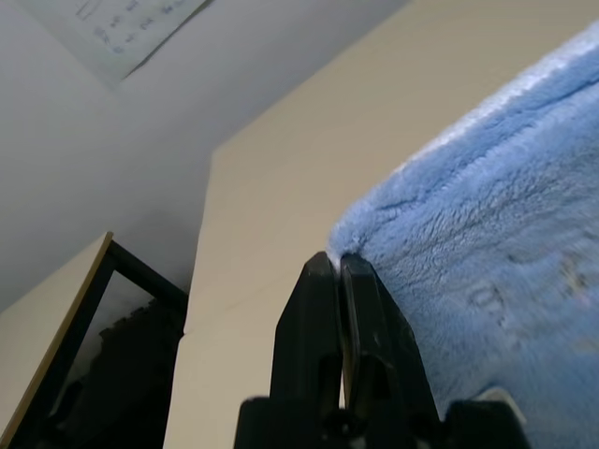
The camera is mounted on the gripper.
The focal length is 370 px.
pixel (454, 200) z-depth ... 11 cm
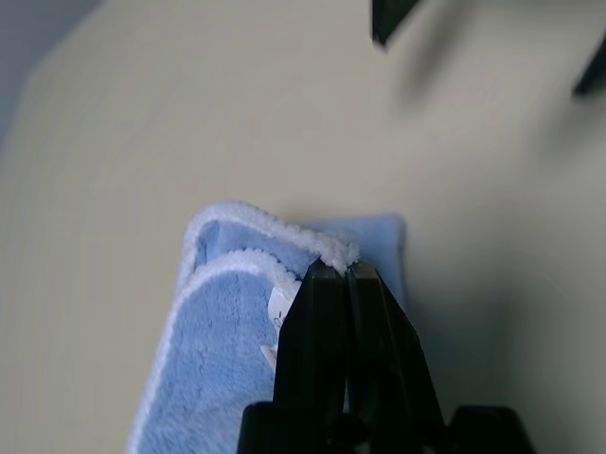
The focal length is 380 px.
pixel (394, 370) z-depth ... 7 cm
